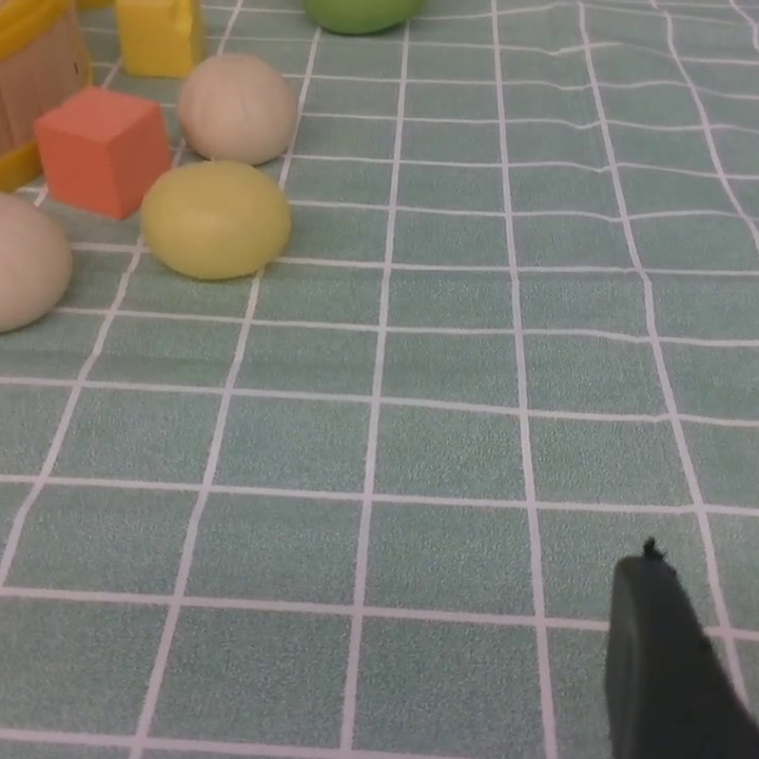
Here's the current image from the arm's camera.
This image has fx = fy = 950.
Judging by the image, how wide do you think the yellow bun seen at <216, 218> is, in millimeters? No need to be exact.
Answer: About 55 millimeters, judging by the image.
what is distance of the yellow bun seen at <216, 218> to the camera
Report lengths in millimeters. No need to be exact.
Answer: I'd estimate 341 millimeters.
